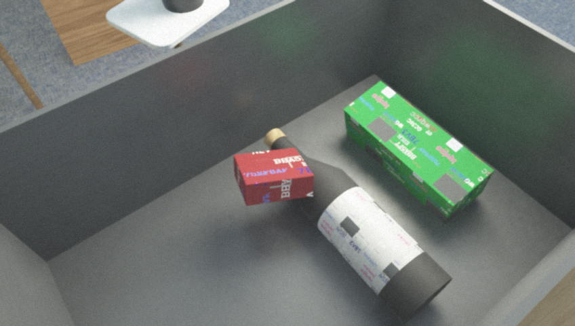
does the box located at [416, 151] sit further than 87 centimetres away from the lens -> No.
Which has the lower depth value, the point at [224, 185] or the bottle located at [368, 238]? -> The bottle located at [368, 238].
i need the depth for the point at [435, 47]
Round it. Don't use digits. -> Sixty-one centimetres.
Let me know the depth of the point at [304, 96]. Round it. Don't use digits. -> Sixty-six centimetres.
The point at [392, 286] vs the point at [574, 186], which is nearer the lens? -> The point at [392, 286].
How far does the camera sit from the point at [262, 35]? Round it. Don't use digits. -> Fifty-two centimetres.
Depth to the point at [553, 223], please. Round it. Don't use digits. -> Fifty-eight centimetres.
